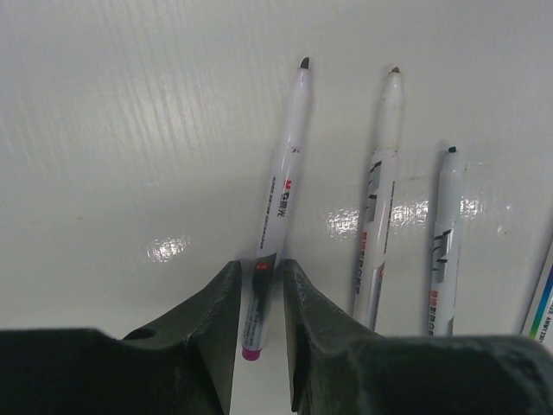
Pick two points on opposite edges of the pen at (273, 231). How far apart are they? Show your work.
Actual size ~ 13.5 cm
Opposite edges: (249, 360), (306, 57)
Size in pixels = sqrt((306 - 249)**2 + (360 - 57)**2) = 308 px
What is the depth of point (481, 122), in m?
0.126
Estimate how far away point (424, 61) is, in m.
0.120
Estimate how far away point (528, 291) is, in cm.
15.1
